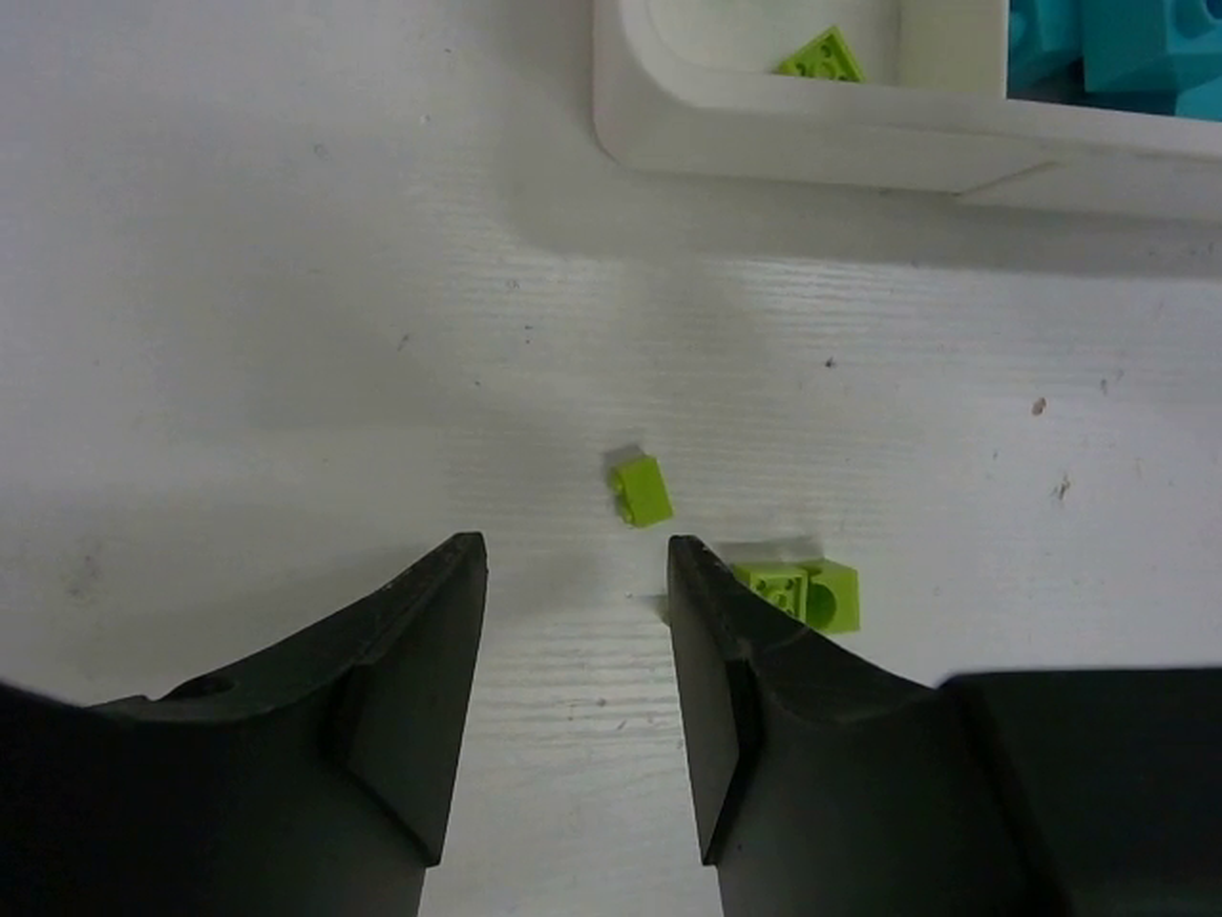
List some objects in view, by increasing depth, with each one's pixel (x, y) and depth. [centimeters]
- white plastic bin: [680, 85], 12.2 cm
- teal plastic block: [1045, 35], 16.5 cm
- small green block: [827, 56], 17.6 cm
- small green block: [638, 484], 18.3 cm
- teal plastic block: [823, 595], 19.2 cm

